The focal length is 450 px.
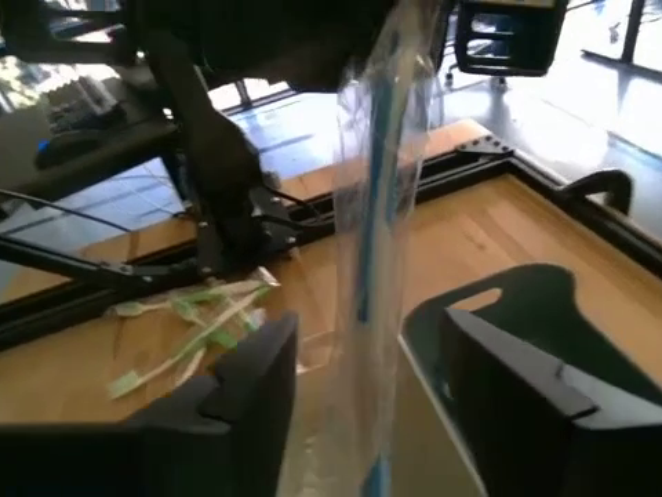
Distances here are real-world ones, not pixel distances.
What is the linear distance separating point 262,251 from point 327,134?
7.889 ft

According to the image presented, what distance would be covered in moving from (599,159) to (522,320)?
203.0cm

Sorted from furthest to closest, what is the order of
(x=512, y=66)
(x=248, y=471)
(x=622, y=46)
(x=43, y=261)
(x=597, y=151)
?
(x=622, y=46)
(x=597, y=151)
(x=43, y=261)
(x=512, y=66)
(x=248, y=471)

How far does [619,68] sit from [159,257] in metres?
3.10

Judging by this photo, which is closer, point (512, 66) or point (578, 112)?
point (512, 66)

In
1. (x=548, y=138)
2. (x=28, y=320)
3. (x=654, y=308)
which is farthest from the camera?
(x=548, y=138)

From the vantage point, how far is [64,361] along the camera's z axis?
0.49 m

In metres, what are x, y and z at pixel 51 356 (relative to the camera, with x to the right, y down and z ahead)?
(-0.317, 0.123, 0.504)

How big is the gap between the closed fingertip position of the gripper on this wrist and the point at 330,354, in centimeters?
25.2

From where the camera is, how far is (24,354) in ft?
1.70

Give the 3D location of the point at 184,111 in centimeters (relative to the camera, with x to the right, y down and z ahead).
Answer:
(-15.1, -14.2, 46.0)

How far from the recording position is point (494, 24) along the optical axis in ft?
0.56

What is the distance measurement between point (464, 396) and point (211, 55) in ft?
0.37

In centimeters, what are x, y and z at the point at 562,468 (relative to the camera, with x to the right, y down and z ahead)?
(3.1, 3.0, 5.9)

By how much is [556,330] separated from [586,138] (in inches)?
86.63

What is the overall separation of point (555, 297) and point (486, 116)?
8.064 ft

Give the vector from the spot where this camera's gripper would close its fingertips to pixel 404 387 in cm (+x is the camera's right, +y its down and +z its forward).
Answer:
(4.9, 9.5, 25.5)

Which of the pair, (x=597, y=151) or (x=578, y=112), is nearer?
(x=597, y=151)

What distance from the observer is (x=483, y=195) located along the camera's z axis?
57.0cm

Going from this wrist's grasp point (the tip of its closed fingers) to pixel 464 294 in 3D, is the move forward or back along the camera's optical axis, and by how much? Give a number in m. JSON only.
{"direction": "forward", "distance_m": 0.245}

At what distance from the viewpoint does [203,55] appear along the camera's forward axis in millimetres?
130

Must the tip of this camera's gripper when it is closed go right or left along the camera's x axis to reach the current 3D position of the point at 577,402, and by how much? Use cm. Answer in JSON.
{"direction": "right", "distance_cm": 2.3}

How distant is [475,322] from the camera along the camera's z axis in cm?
9.6

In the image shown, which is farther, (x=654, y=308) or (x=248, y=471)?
(x=654, y=308)

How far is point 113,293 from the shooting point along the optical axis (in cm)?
54.4

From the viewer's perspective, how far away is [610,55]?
2783 millimetres

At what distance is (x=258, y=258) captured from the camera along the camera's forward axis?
543mm
